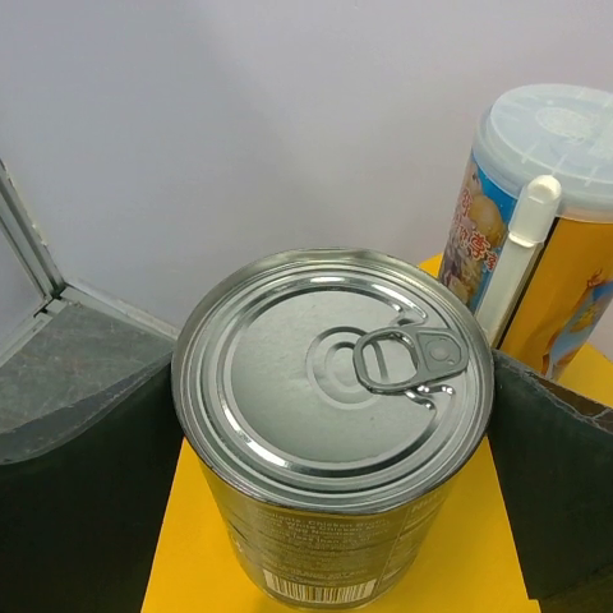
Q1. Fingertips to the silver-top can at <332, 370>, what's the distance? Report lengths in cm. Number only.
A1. 2.9

